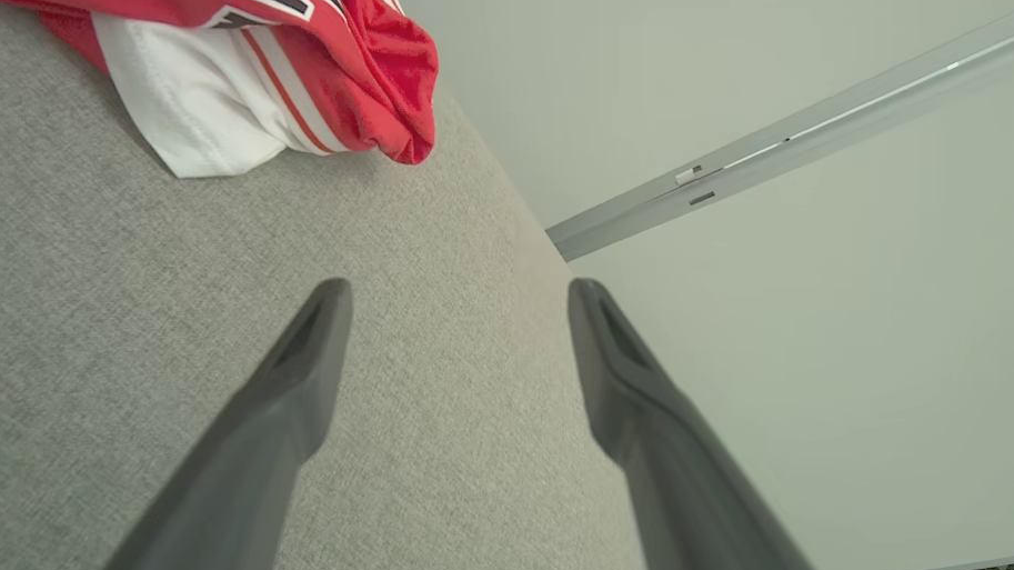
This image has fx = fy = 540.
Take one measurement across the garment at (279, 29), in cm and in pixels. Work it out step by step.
Physical size ~ 14.1 cm
Endpoints: (50, 29), (421, 29)
Size in the image = 421 - 50 = 371 px
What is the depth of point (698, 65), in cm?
67.5
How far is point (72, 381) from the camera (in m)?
0.150
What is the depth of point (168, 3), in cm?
16.6
